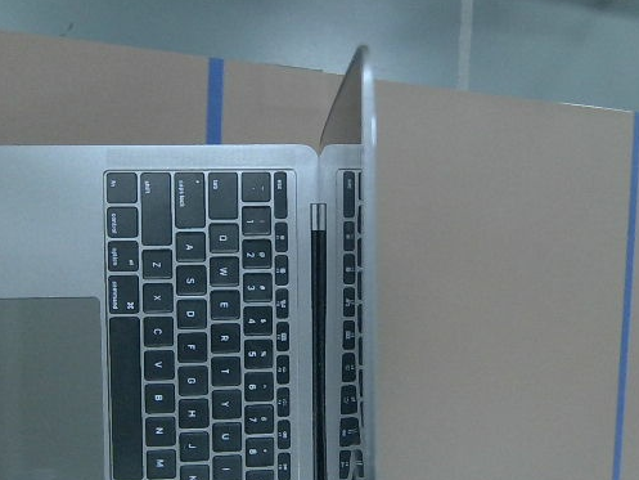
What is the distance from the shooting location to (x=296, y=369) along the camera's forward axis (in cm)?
37.4

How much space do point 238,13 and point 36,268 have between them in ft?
3.916

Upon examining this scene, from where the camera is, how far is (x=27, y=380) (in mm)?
355

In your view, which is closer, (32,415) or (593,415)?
(32,415)

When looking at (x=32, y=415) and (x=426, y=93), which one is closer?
(x=32, y=415)

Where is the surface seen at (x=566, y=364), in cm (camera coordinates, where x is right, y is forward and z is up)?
(22.6, 54.4, -11.4)

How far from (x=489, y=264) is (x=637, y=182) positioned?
7.30 inches

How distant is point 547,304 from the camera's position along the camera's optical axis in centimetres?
53.1

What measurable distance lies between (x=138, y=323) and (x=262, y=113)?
0.543ft

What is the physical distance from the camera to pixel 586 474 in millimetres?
561

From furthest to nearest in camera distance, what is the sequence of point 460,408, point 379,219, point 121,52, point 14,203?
point 460,408, point 379,219, point 121,52, point 14,203

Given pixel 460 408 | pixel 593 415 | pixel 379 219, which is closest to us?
pixel 379 219

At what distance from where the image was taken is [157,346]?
14.50 inches

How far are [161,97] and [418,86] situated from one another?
19.9 centimetres

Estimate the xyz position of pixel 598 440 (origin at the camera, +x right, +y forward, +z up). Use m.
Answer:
(0.266, 0.564, -0.191)

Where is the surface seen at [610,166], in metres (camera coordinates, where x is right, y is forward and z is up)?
(0.269, 0.550, 0.068)

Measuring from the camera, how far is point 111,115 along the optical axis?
0.381 m

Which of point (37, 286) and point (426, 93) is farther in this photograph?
point (426, 93)

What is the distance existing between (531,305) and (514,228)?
0.235ft

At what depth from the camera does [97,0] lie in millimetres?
1275

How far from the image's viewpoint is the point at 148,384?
0.368 metres

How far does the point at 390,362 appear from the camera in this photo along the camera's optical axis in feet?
1.549

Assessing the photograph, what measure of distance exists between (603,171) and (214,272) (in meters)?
0.381
